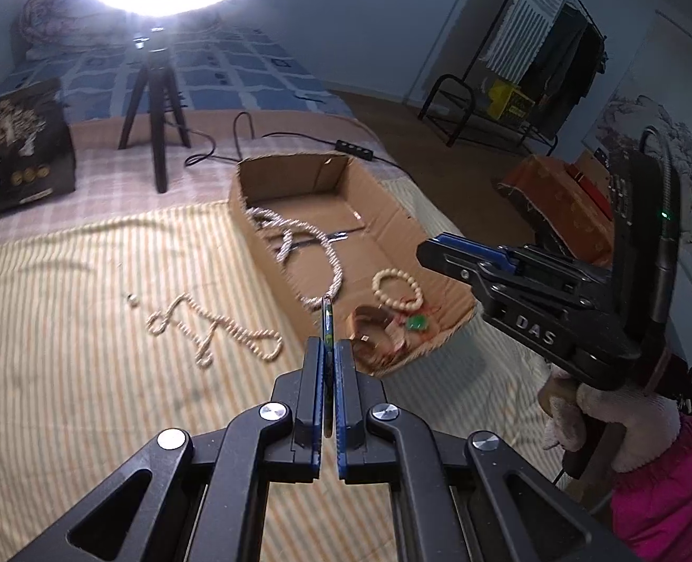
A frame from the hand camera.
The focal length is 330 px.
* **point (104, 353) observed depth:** 21.2 cm
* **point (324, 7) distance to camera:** 124.6 cm
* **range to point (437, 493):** 5.3 cm
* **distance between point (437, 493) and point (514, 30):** 219.0 cm
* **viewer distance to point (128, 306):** 24.7 cm
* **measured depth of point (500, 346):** 38.8 cm
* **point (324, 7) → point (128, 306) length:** 175.9 cm
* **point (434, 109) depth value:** 209.5 cm
